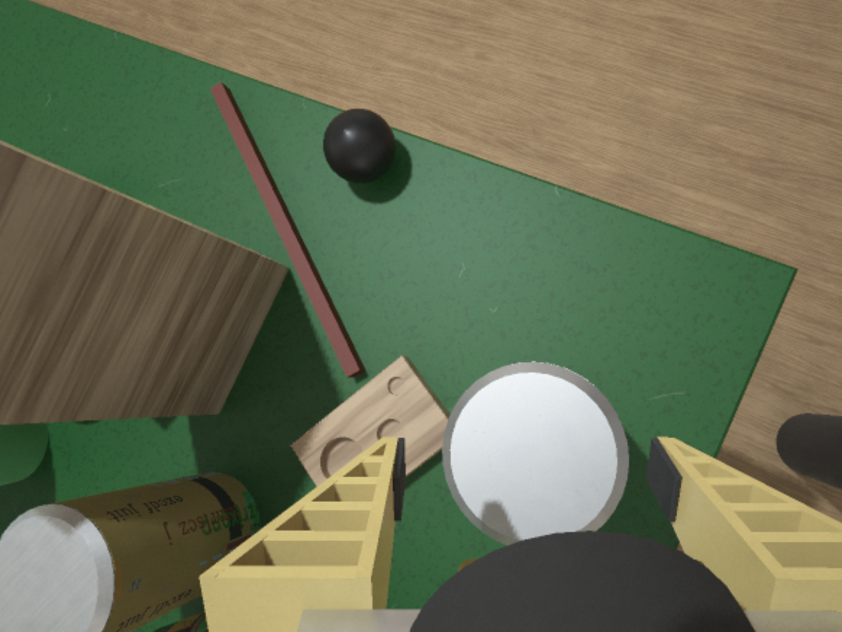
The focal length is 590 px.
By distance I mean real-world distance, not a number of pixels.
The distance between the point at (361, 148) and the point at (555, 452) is 20.7 centimetres.
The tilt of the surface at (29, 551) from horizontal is 0°.
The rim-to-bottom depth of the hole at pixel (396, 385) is 0.3 centimetres.
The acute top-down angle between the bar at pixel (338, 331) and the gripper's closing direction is 62°.
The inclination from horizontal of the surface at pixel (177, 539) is 90°.
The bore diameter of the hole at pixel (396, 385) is 1.1 centimetres.
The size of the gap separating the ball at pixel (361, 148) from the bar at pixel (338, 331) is 4.3 centimetres.
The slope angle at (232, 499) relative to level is 90°.
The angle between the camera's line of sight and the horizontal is 72°.
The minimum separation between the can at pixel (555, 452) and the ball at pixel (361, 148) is 14.4 centimetres.
